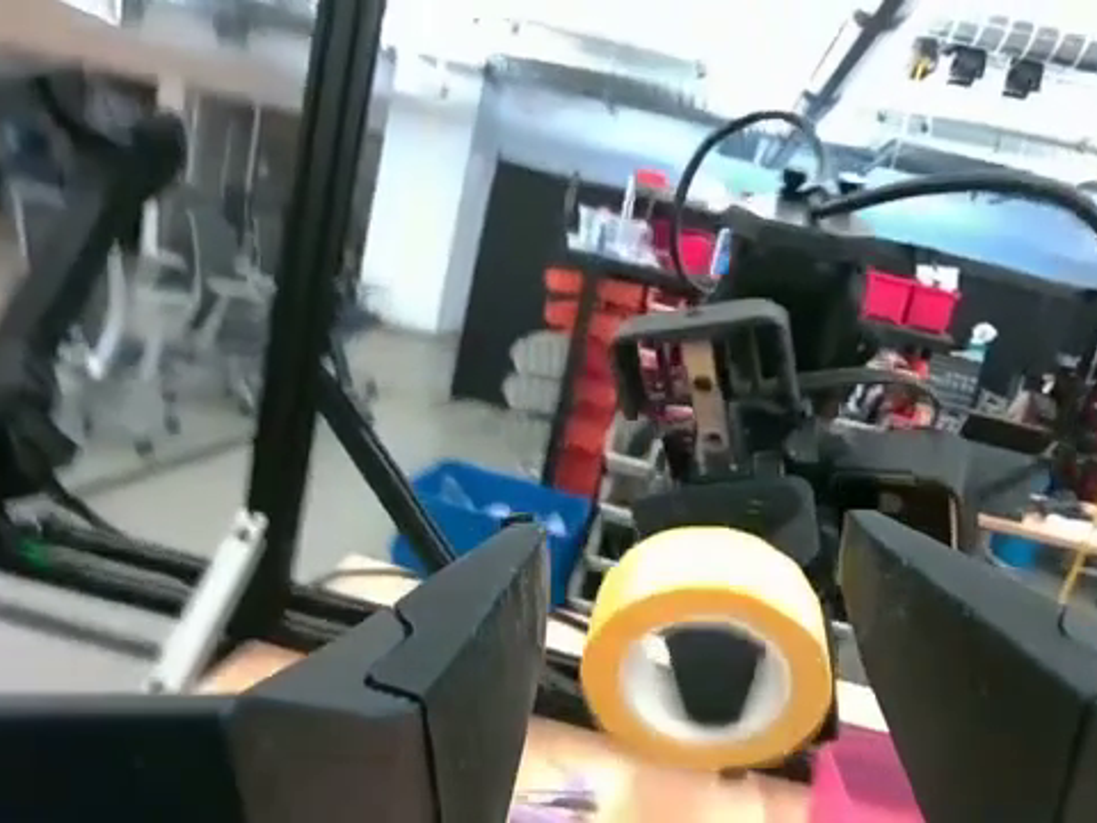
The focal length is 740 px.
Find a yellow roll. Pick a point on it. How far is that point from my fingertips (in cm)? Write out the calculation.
Where the fingertips would meet: pixel (694, 542), depth ≈ 10.9 cm
Yellow roll: pixel (709, 641), depth ≈ 19.7 cm
Ahead = object depth - fingertip depth = 19.7 - 10.9 = 8.8 cm
Right of the fingertips ≈ 1.3 cm
Down from the fingertips ≈ 4.1 cm
Total distance = √(ahead² + right² + down²) = √(8.8² + 1.3² + 4.1²) = 9.8 cm
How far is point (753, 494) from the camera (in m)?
0.238
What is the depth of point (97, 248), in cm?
62.0
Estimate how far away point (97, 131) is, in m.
0.604
